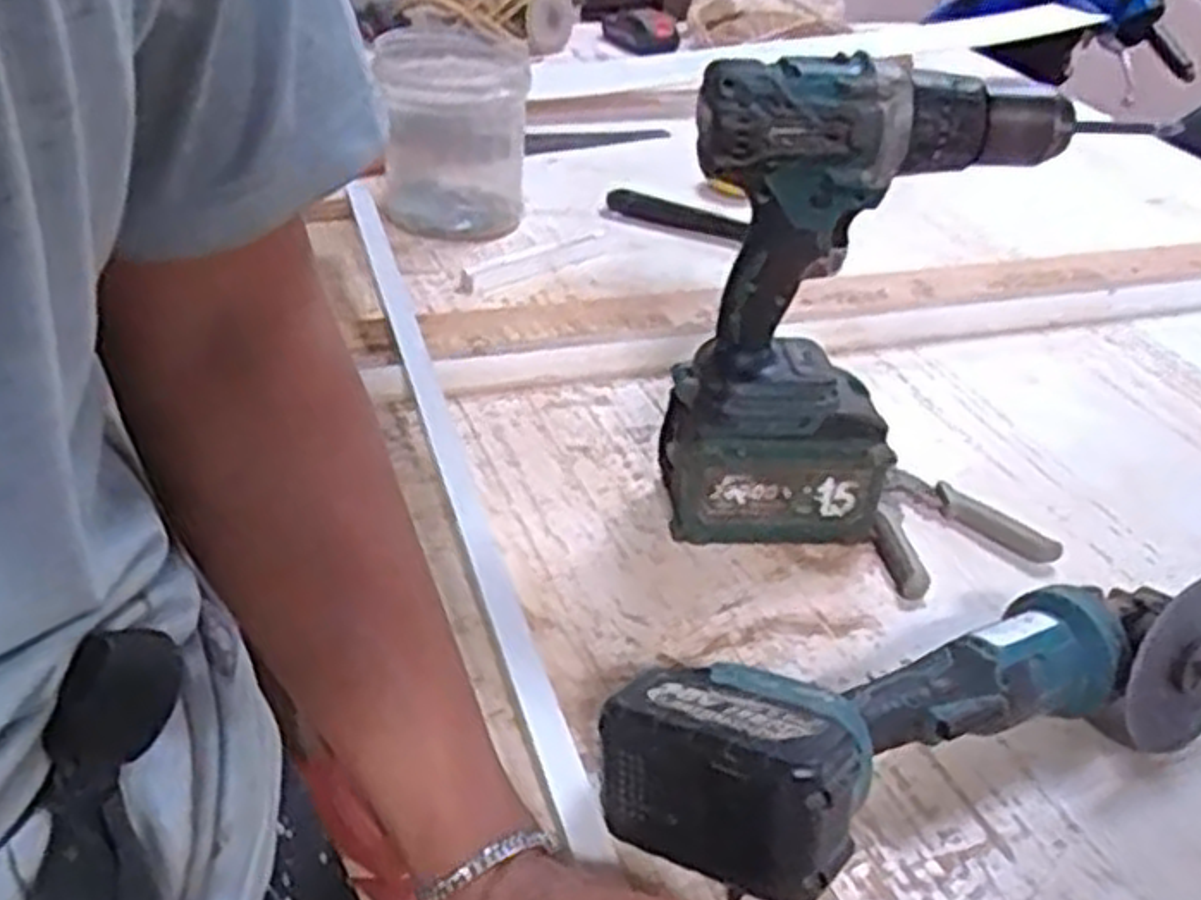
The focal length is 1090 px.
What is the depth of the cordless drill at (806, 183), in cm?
64.6
